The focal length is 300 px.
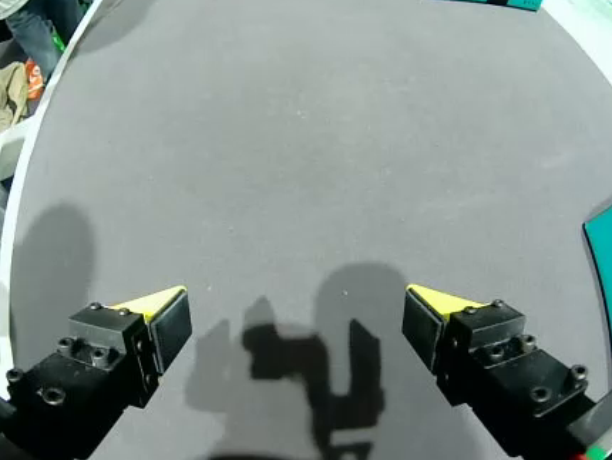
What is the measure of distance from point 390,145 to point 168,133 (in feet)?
0.694

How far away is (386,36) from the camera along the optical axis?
306 millimetres

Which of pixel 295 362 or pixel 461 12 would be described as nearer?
pixel 295 362

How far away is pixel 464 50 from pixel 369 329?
0.349 meters

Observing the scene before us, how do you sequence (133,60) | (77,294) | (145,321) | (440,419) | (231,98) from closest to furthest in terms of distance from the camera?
1. (145,321)
2. (440,419)
3. (77,294)
4. (231,98)
5. (133,60)

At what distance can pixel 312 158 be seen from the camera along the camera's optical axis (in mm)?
249

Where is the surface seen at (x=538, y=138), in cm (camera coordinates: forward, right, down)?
(25.2, 26.2, -8.9)

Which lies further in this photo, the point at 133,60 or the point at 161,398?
the point at 133,60

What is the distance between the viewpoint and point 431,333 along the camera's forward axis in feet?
0.301

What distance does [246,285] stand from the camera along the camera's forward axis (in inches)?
8.50

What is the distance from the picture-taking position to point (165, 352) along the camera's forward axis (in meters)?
0.087

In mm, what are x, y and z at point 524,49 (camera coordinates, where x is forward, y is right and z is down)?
(307, 340, -256)

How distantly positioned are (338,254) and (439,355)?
138mm

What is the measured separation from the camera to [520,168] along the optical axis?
0.241m

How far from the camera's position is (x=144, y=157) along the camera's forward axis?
0.837ft

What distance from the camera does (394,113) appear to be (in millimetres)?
264

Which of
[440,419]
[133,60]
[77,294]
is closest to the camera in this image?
[440,419]

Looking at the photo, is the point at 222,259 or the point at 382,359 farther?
the point at 222,259

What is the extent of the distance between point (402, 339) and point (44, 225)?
1.160 ft

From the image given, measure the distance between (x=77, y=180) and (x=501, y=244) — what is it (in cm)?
41.2

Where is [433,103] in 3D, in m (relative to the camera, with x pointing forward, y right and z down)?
(0.268, 0.131, -0.124)

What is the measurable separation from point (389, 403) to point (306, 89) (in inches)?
11.25

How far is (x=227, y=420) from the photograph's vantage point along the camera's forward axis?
0.597 ft
